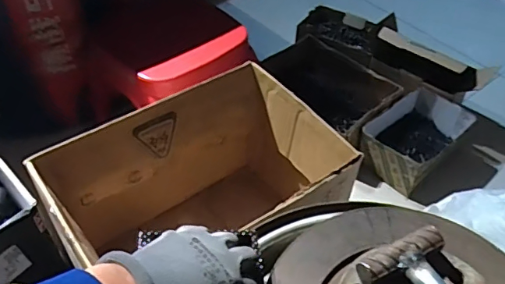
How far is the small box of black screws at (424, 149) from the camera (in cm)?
100.2
